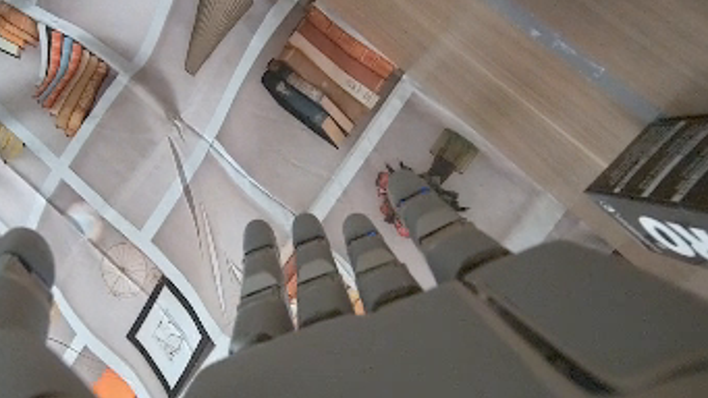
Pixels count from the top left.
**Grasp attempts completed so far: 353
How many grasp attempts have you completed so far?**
353 grasp attempts

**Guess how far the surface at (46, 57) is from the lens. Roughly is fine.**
About 0.61 metres.

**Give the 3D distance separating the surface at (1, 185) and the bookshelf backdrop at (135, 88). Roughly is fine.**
About 0.24 metres.

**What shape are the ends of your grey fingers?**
The ends of my grey fingers are rounded.

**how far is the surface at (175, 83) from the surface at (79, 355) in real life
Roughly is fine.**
About 0.36 metres.

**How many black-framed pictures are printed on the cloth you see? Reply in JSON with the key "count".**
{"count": 1}

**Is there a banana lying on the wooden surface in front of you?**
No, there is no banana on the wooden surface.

